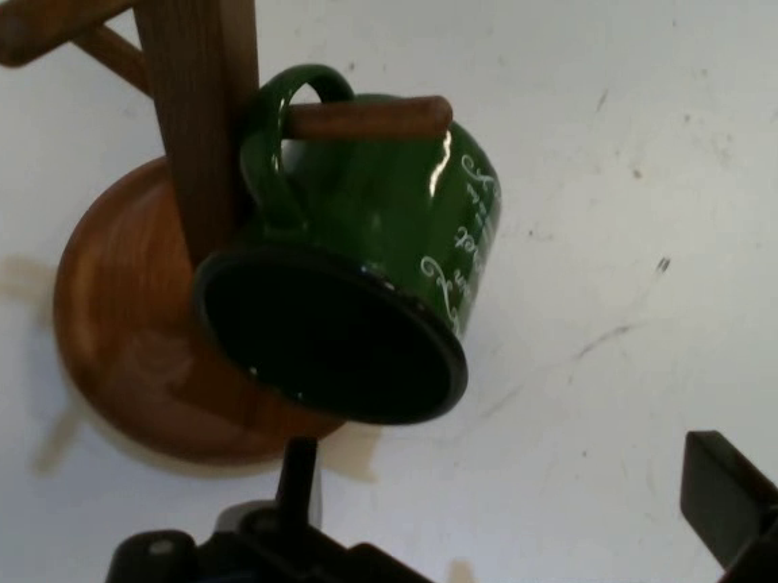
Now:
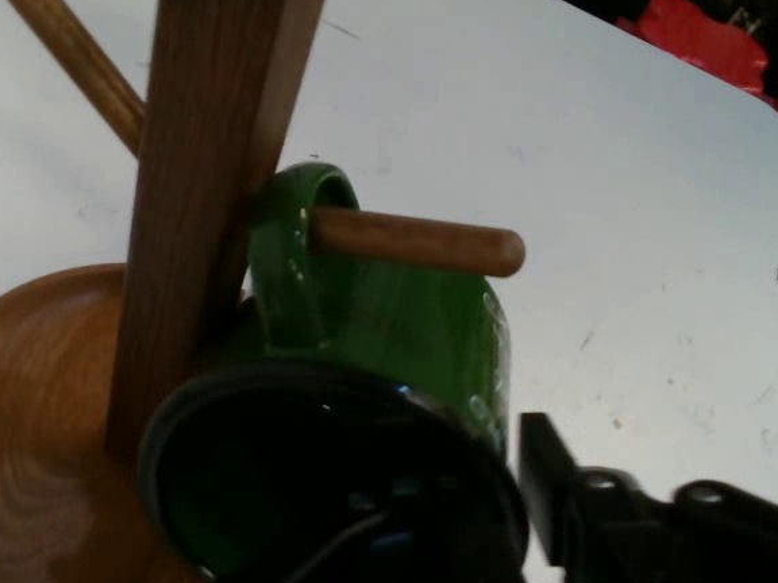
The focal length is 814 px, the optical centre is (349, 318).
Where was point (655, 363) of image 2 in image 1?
[671, 106]
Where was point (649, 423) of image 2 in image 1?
[668, 165]
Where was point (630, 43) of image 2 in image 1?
out of view
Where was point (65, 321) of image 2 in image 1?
[142, 216]
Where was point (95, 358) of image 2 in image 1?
[174, 239]
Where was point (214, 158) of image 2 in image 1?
[202, 97]
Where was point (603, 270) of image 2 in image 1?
[610, 25]
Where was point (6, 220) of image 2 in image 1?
[67, 139]
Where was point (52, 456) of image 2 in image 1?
[166, 325]
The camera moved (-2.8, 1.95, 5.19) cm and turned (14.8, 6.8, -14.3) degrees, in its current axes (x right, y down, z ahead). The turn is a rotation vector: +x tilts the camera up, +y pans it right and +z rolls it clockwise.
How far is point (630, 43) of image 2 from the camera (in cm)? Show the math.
Match in image 1: out of view, so can't triangulate
Estimated depth ≈ 60.7 cm
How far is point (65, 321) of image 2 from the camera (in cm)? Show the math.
Match in image 1: (142, 216)
Lens distortion: small
Corrected for the turn = (142, 216) rotated by (-14.8, -6.8, 14.3) degrees = (44, 364)
Parallax in y = 364 − 321 = 43 px
Pixels from centre = 364 − 318 = 46 px
Depth = (focal length × move down − pixels from centre × move ahead) / parallax = (814 × 1.95 − 46 × 5.19) / 43 = (1587.3 − 238.74) / 43 = 1348.56 / 43 = 31.4 cm
